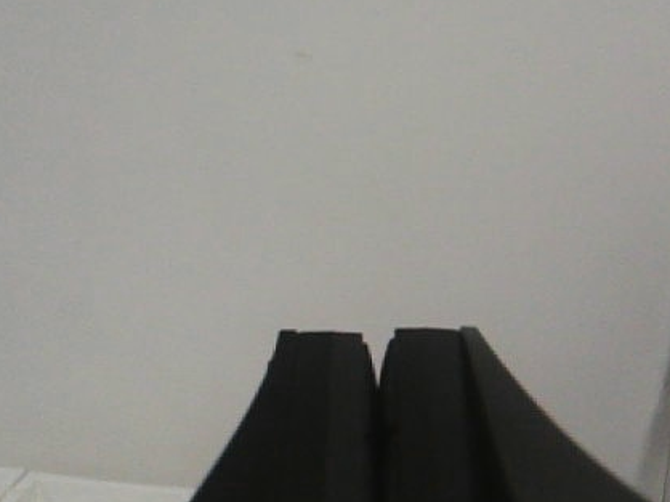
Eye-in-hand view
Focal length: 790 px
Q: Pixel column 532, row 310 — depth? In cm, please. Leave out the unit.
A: 77.5
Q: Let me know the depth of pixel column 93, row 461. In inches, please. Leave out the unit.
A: 32.8
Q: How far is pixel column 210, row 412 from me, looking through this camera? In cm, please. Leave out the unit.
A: 81.6
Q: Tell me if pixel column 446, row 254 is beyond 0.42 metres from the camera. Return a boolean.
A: true
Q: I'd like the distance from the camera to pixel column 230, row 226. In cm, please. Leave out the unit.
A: 78.3
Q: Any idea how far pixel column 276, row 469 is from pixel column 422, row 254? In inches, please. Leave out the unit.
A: 27.4
